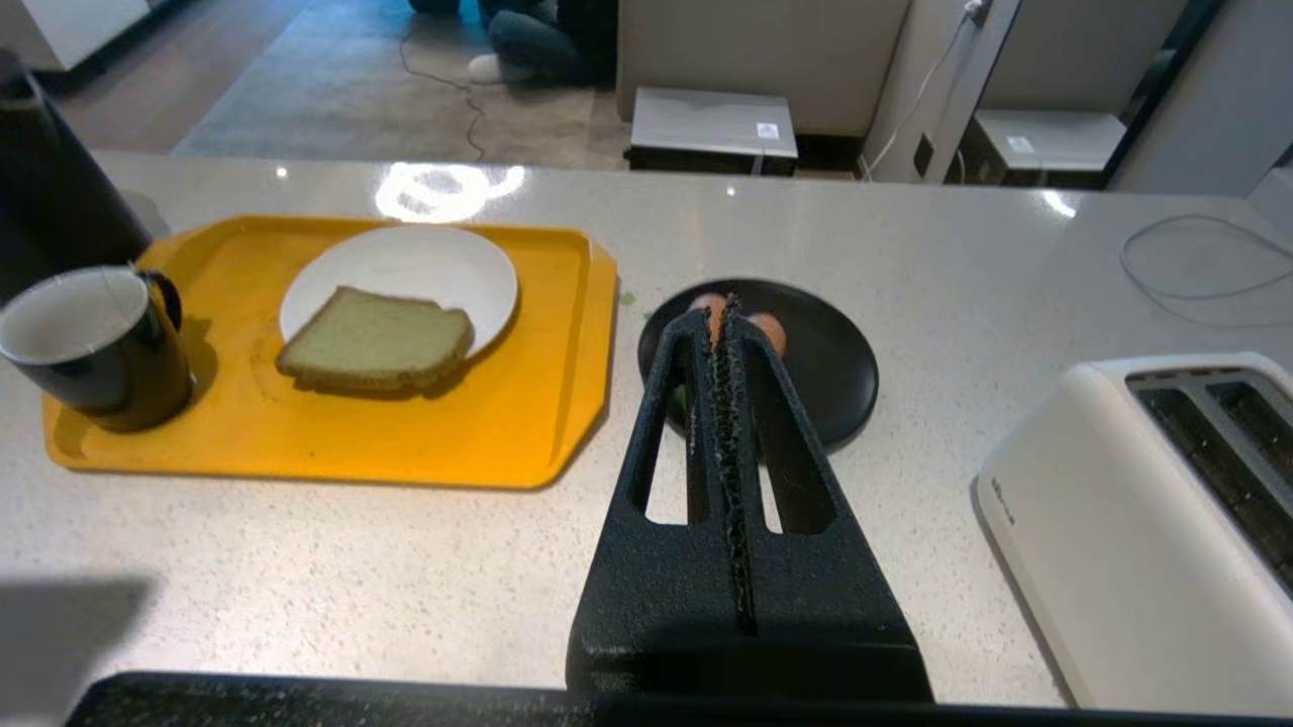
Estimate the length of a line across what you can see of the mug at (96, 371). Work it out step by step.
Physical size: about 12.0 cm
Opposite edges: (82, 268), (104, 428)
Size in pixels = sqrt((104 - 82)^2 + (428 - 268)^2) = 162 px
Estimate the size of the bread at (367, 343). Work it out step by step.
Physical size: about 14.1 cm
Opposite edges: (298, 331), (462, 360)
Size in pixels = sqrt((462 - 298)^2 + (360 - 331)^2) = 167 px
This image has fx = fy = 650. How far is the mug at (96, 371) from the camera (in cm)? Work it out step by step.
Distance from the camera = focal length * physical size / size in pixels = 650 * 12.0 / 162 = 48.1 cm
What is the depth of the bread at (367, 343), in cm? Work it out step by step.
Distance from the camera = focal length * physical size / size in pixels = 650 * 14.1 / 167 = 54.9 cm
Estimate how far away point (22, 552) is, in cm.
43.6
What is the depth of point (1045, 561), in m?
0.409
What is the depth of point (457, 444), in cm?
51.1
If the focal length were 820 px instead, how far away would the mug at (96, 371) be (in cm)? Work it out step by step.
Distance from the camera = focal length * physical size / size in pixels = 820 * 12.0 / 162 = 60.7 cm
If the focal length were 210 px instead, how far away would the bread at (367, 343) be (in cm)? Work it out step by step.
Distance from the camera = focal length * physical size / size in pixels = 210 * 14.1 / 167 = 17.7 cm
